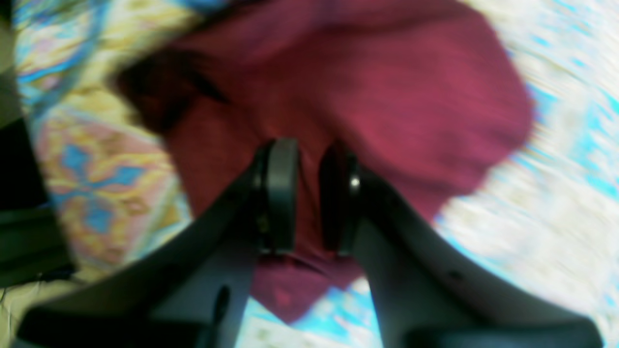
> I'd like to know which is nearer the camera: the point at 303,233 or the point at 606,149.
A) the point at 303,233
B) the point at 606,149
A
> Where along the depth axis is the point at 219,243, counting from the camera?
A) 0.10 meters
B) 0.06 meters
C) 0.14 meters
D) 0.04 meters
B
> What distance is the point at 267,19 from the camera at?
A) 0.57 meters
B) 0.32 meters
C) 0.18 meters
C
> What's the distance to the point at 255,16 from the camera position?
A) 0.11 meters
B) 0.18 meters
B
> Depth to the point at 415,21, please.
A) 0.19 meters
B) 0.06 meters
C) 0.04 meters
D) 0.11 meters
A
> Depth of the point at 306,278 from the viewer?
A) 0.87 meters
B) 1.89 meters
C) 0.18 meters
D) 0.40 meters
C
